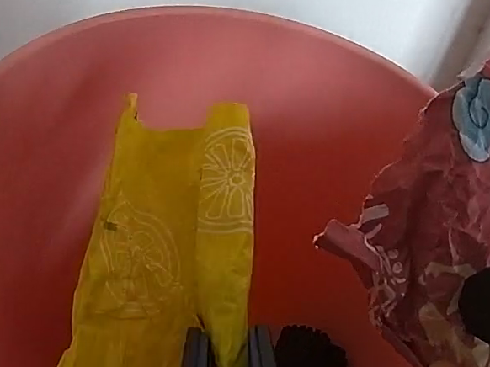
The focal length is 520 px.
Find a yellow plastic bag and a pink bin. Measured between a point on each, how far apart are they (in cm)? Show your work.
Yellow plastic bag: pixel (170, 243), depth ≈ 13.5 cm
Pink bin: pixel (11, 178), depth ≈ 19.8 cm
Gap across the image ≈ 7.7 cm
Depth gap = 19.8 - 13.5 = 6.3 cm
Straight-line distance = √(gap across the image² + depth gap²) = √(7.7² + 6.3²) = 9.9 cm
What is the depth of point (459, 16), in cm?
62.8
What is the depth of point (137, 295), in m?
0.128
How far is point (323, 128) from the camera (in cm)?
26.7
